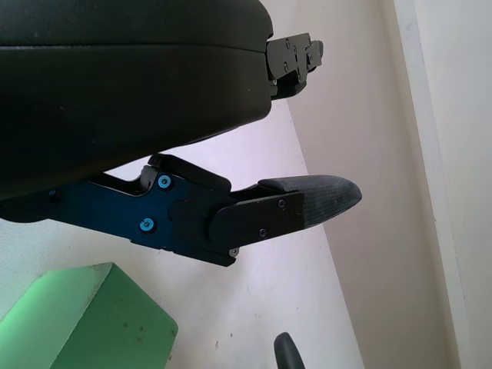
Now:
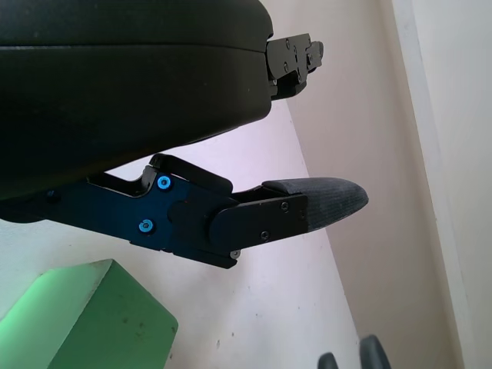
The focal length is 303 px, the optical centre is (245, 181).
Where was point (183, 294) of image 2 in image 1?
[182, 295]
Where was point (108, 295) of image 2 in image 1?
[107, 299]
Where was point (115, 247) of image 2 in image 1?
[115, 249]
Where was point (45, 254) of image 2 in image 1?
[44, 255]
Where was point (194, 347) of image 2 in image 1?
[193, 348]
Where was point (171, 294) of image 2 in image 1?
[170, 295]
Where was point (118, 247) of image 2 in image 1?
[118, 250]
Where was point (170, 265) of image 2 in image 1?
[169, 266]
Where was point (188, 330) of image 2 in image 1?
[187, 331]
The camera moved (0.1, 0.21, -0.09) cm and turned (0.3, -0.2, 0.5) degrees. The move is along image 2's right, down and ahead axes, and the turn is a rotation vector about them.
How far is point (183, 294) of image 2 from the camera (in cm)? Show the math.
Same point in image 1: (182, 295)
Lens distortion: small
With the camera's turn undone = (182, 295) rotated by (-0.3, 0.2, -0.5) degrees = (184, 297)
Disparity in y = 297 - 294 = 3 px, too small to triangulate
Depth by eye ≈ 20.3 cm
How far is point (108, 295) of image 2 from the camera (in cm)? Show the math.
Same point in image 1: (107, 299)
Lens distortion: small
With the camera's turn undone = (107, 299) rotated by (-0.3, 0.2, -0.5) degrees = (109, 302)
Disparity in y = 302 - 295 = 7 px, too small to triangulate
Depth by eye ≈ 10.4 cm
